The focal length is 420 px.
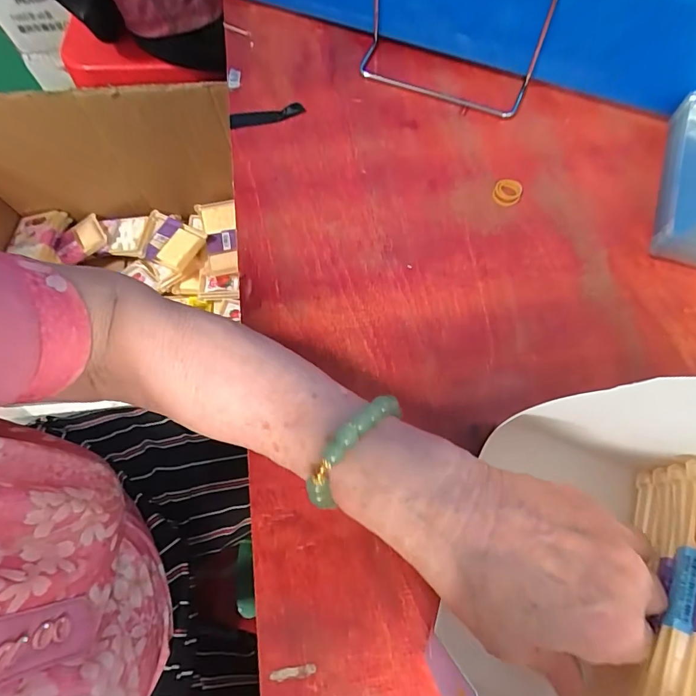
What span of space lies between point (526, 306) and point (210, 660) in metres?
0.443

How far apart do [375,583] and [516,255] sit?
0.836ft

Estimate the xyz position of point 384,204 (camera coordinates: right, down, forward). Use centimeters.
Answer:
(3.1, -11.5, 35.1)

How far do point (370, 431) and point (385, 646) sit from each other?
0.134m

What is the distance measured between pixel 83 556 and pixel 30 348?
139 millimetres

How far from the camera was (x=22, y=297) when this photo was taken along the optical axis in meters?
0.198

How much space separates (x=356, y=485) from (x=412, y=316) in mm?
159

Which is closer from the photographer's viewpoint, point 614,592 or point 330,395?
point 614,592

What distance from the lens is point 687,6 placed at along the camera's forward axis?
1.023 ft

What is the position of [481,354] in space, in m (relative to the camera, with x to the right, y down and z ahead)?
(0.095, 0.006, 0.290)

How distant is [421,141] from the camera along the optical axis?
14.85 inches

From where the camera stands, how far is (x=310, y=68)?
0.412 m

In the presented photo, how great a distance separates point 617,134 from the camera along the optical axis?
372 mm

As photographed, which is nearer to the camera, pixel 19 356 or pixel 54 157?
pixel 19 356

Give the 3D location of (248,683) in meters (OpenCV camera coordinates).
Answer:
(-0.095, 0.324, 0.392)

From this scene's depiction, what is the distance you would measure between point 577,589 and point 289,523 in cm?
16.1

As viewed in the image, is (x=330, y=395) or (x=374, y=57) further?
(x=374, y=57)

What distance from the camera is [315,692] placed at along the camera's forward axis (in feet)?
0.715

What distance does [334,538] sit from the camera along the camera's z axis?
9.79 inches

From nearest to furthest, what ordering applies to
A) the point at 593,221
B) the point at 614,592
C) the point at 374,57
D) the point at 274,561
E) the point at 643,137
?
the point at 614,592, the point at 274,561, the point at 593,221, the point at 643,137, the point at 374,57

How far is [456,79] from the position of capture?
1.376ft

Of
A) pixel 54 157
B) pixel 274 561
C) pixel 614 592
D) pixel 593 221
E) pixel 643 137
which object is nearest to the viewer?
pixel 614 592

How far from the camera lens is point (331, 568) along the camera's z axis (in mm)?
243
